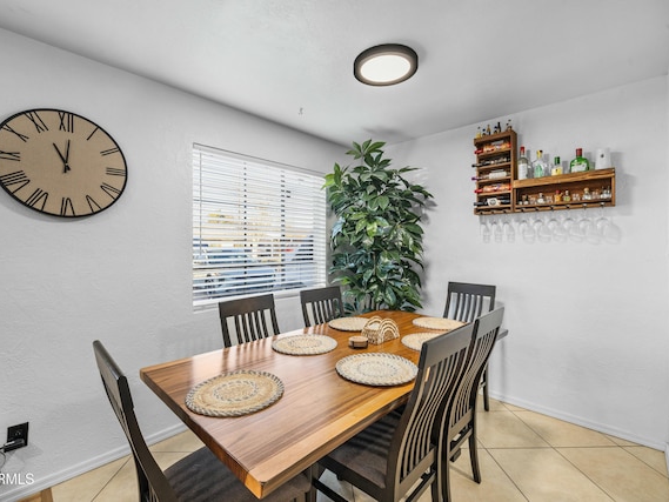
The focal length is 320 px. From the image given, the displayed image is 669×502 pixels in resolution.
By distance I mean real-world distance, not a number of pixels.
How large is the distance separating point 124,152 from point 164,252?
699mm

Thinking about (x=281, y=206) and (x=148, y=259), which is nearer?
(x=148, y=259)

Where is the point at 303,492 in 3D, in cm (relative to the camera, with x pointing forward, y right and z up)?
(114, -11, -85)

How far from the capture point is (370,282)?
10.3ft

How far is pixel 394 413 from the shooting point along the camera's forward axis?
5.65 ft

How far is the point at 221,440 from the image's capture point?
3.19ft

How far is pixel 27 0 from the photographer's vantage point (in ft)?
4.79

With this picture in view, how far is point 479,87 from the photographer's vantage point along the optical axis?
2.35 m

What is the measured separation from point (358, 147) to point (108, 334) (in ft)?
8.15

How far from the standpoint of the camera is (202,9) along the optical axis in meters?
1.55

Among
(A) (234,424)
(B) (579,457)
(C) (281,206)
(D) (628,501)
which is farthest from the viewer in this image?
(C) (281,206)

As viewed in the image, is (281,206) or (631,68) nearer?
(631,68)

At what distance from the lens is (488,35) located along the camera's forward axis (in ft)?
5.81

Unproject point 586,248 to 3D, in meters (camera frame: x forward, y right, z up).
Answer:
(2.49, 1.89, 0.02)

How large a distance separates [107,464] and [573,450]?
3.00 m

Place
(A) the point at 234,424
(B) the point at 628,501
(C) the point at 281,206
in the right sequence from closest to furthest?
1. (A) the point at 234,424
2. (B) the point at 628,501
3. (C) the point at 281,206

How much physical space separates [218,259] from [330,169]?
164cm

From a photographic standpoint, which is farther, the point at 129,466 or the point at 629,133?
the point at 629,133

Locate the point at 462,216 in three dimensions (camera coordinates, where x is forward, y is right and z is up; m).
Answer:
(3.12, 1.22, 0.33)

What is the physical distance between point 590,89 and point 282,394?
2.93 meters

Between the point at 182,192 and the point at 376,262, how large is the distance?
1.80m

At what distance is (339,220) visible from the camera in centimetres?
337

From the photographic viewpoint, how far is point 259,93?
238 cm
